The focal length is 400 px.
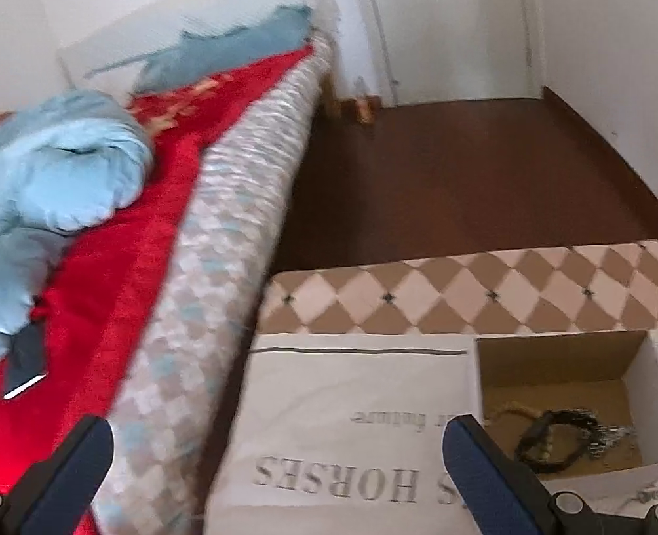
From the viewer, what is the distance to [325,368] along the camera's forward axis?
1.320 ft

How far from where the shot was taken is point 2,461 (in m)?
0.311

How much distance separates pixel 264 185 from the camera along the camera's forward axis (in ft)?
2.432

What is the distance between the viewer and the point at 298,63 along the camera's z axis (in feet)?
4.394

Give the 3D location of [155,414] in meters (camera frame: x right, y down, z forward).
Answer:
(-0.182, 0.155, 0.378)

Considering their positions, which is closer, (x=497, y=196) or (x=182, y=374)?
(x=182, y=374)

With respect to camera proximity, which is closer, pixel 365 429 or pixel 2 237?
pixel 365 429

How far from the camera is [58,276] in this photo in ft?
1.854

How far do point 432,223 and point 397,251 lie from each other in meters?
0.179

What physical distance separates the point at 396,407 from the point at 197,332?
10.18 inches

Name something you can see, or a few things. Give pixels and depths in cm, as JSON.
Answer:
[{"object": "red blanket", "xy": [115, 274], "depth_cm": 51.5}, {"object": "phone", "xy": [27, 362], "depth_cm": 40.1}, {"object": "bed", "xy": [207, 222], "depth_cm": 62.3}]

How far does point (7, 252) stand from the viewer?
48.8 centimetres

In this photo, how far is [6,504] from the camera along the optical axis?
50 mm

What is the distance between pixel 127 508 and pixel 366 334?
31.0cm

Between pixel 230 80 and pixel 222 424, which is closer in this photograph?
pixel 222 424

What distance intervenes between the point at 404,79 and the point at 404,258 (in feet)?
4.279

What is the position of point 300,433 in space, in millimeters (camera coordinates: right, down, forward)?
(-24, 153, 350)

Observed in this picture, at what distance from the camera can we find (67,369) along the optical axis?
385mm
